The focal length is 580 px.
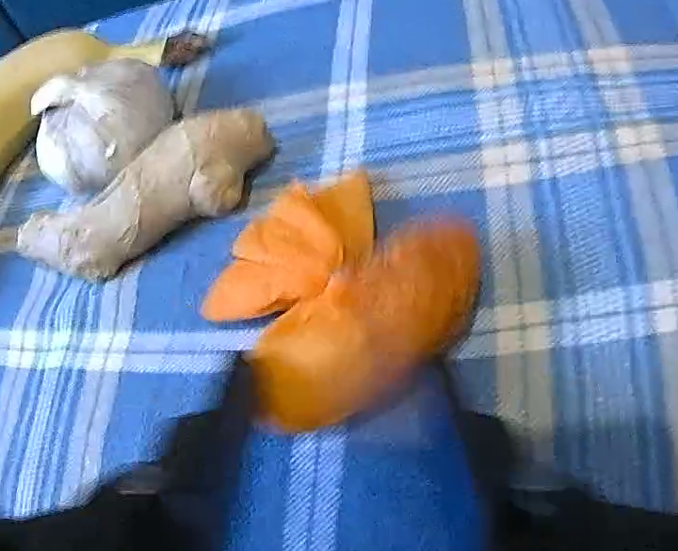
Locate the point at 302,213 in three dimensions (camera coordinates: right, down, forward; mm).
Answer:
(-10, -16, 152)

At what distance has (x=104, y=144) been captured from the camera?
0.17 m

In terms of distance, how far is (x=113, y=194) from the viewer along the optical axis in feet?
0.55

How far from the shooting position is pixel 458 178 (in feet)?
0.51

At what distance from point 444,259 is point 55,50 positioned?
197 millimetres

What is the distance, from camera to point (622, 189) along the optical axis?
0.459 feet

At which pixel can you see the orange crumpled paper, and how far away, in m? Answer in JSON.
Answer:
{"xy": [343, 294], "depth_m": 0.128}

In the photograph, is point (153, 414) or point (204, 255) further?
point (204, 255)

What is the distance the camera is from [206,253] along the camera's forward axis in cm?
17.0

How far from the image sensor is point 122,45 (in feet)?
0.73

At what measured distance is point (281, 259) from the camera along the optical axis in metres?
0.15

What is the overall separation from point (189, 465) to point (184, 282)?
90mm

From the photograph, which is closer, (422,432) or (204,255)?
(422,432)

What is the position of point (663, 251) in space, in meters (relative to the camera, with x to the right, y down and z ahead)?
(0.081, -0.005, 0.128)

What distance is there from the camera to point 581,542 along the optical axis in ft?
0.23

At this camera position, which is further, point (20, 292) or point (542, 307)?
point (20, 292)

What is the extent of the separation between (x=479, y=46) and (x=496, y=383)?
4.51 inches

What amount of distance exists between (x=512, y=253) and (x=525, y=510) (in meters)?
0.08
